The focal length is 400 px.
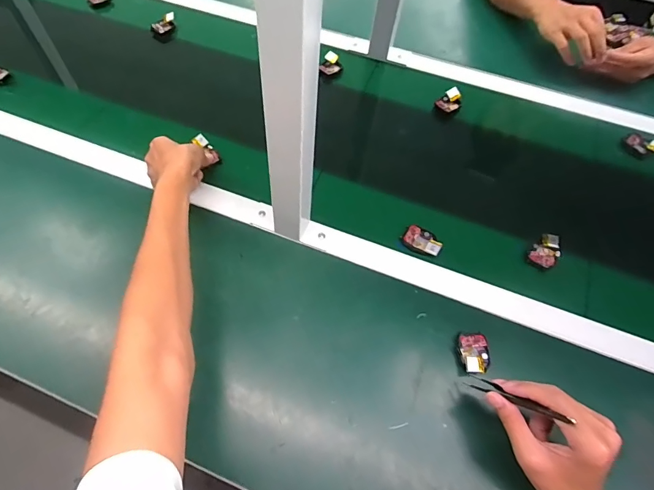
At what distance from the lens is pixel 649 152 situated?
0.694 meters

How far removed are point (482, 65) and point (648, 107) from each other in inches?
13.37

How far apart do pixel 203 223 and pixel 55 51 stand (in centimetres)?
98.2

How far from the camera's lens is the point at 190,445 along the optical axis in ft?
1.556

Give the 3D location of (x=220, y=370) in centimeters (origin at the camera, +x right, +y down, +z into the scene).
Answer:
(-13.9, 16.4, 50.8)

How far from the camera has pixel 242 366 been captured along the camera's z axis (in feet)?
1.681

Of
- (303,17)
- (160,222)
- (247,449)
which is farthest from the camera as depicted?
(247,449)

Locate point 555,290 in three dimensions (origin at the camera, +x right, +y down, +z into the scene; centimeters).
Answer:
(31.2, 6.3, 56.4)

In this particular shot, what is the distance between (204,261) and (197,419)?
0.204 meters

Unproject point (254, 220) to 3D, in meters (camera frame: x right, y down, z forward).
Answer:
(-0.107, -0.035, 0.574)

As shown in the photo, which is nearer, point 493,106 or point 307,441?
point 307,441

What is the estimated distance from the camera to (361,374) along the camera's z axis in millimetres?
508

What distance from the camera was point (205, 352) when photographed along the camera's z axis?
51.3cm

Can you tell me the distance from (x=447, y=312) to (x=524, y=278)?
0.134 meters

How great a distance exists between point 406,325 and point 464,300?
0.086 metres

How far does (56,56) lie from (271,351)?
1.174 meters

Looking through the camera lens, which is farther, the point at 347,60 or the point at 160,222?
the point at 347,60

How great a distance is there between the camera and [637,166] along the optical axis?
0.691 metres

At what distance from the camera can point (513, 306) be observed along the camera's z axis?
528 mm

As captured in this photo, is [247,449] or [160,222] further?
[247,449]

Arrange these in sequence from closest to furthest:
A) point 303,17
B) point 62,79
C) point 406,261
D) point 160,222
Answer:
1. point 303,17
2. point 160,222
3. point 406,261
4. point 62,79

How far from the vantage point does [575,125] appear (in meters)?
0.720

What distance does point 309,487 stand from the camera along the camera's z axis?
47.2 centimetres
